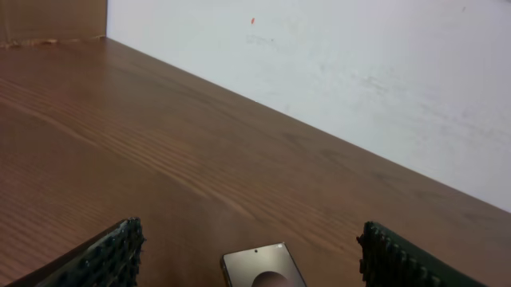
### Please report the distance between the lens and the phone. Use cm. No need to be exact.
The phone sits about 26 centimeters away.

